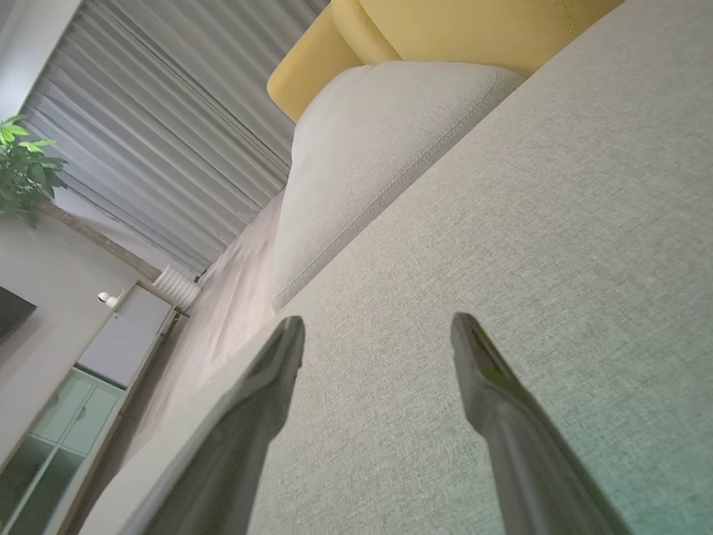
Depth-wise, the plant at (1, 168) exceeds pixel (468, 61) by 186.2 centimeters.
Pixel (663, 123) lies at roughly 18.8 centimeters from the camera.
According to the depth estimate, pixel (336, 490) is 18.6 centimeters from the camera.
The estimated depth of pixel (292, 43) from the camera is 329.2 centimeters.
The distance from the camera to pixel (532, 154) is 25.5 centimeters.
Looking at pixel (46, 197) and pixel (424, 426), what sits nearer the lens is pixel (424, 426).
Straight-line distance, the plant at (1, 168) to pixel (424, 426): 361.6 centimeters.
